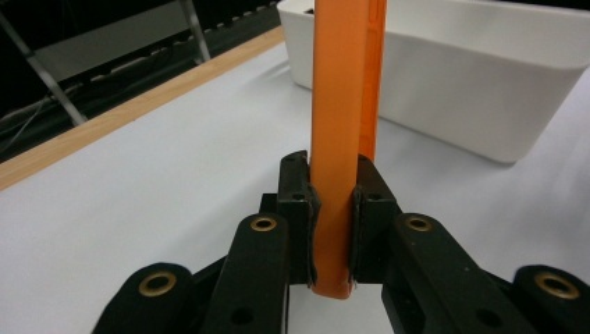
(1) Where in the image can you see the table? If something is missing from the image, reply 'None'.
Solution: column 139, row 174
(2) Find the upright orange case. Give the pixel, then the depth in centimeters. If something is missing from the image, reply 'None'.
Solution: column 341, row 125, 8.0 cm
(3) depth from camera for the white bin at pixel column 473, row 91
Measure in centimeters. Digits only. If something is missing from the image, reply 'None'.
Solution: 23.1
